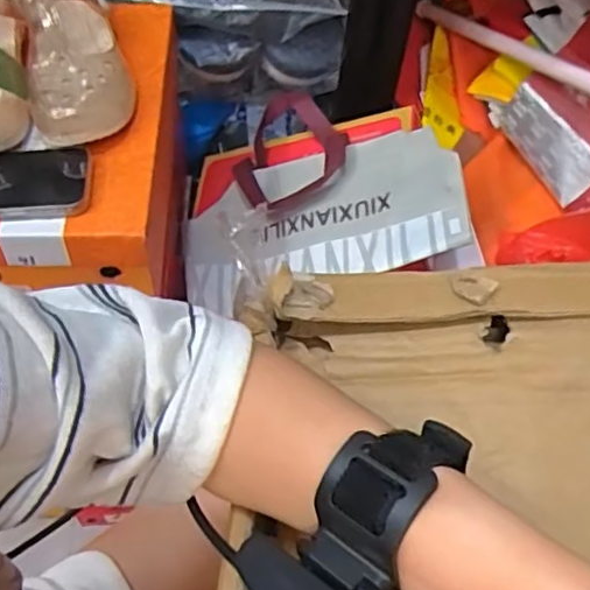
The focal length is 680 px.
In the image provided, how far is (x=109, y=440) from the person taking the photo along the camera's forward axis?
0.264m

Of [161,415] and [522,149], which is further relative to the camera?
[522,149]

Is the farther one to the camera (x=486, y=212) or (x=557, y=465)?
(x=486, y=212)

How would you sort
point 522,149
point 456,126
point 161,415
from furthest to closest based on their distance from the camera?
point 456,126
point 522,149
point 161,415

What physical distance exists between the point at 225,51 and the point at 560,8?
1.300ft

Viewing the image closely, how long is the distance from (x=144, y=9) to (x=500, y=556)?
66.7 cm

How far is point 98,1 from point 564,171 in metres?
0.514

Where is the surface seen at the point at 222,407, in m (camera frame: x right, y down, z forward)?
(-0.029, 0.045, 0.269)

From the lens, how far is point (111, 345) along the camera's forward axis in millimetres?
271

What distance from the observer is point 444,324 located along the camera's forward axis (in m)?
0.367

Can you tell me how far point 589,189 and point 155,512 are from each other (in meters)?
0.561

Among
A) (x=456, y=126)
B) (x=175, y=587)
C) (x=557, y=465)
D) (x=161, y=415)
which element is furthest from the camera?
(x=456, y=126)

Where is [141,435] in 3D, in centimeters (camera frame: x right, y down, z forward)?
(-6.1, 5.6, 27.0)

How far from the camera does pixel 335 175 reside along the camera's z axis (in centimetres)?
73.0

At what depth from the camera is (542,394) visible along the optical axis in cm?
34.8

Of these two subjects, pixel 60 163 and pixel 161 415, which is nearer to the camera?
pixel 161 415

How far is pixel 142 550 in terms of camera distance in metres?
0.592

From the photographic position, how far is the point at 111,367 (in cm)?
26.2

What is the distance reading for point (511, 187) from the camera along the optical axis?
0.813 m

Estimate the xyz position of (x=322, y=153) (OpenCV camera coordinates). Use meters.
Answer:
(0.030, -0.157, 0.767)

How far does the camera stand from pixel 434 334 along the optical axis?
14.40 inches

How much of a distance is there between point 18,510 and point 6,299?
0.301ft

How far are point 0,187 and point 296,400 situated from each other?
435 mm
